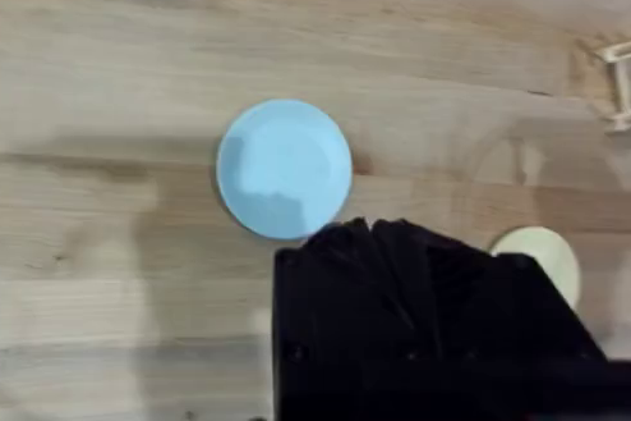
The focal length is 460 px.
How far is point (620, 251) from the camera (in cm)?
48.4
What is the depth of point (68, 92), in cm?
34.4
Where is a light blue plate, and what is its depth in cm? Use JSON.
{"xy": [285, 159], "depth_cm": 38.2}
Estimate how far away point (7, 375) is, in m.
0.332
